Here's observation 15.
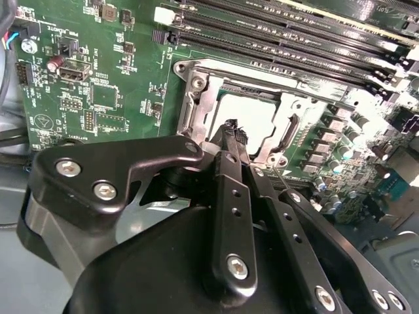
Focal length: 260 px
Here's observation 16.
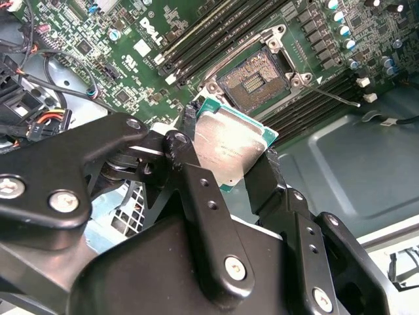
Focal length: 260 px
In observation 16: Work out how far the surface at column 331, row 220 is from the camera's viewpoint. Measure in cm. 11.0 cm.
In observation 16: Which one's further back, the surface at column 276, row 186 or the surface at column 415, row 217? The surface at column 415, row 217.
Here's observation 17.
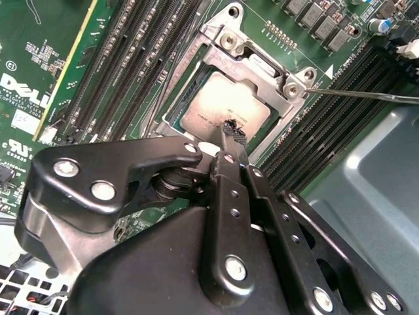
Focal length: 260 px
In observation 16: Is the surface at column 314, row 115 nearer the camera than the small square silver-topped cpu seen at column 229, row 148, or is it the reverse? The small square silver-topped cpu seen at column 229, row 148.
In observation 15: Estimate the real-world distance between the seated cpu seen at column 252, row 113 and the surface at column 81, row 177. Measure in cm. 12.7 cm.
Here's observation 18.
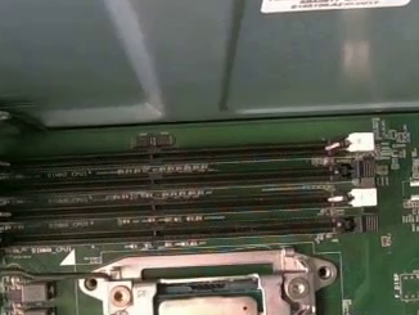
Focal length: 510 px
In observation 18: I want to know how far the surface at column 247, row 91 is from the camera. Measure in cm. 17.3 cm.
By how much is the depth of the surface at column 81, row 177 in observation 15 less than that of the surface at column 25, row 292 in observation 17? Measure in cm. 13.6 cm.
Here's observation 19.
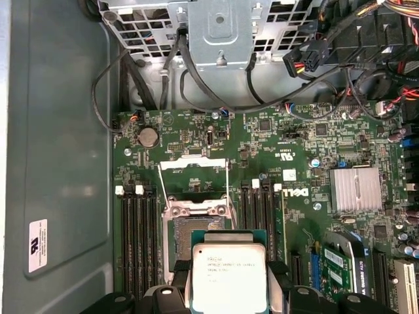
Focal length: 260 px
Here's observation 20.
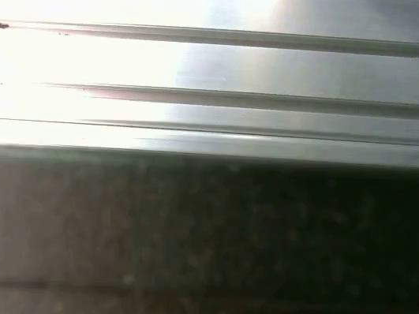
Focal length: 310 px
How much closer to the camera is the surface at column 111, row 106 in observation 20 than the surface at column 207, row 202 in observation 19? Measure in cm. 6.1 cm.
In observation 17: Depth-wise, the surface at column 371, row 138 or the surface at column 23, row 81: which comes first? The surface at column 23, row 81.
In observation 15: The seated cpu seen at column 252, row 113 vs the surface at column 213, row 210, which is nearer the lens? The surface at column 213, row 210.
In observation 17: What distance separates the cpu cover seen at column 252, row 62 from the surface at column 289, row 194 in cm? 7.1 cm.
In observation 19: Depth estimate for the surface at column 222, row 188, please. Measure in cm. 27.0 cm.
